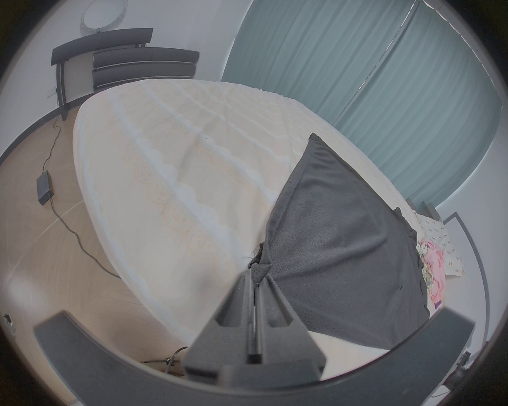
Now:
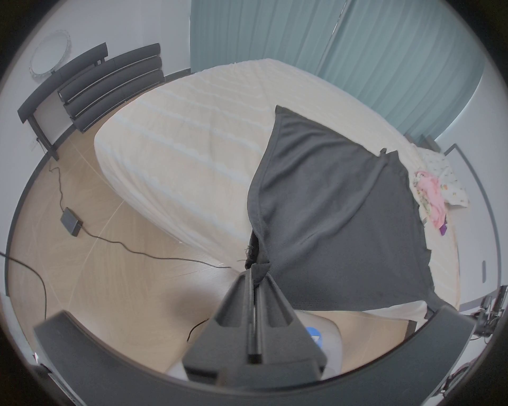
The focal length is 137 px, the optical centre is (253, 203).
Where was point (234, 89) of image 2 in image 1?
[251, 108]
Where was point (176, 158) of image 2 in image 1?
[129, 159]
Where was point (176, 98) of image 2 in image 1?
[182, 94]
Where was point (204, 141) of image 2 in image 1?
[182, 147]
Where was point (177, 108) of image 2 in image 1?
[175, 102]
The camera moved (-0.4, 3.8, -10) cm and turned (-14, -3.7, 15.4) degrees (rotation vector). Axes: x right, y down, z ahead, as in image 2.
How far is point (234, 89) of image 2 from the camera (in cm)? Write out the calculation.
In image 1: (251, 108)
Lens distortion: too large to triangulate
Depth ≈ 37.2 cm
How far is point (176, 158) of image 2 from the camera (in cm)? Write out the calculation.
In image 1: (129, 159)
Lens distortion: too large to triangulate
Depth ≈ 20.7 cm
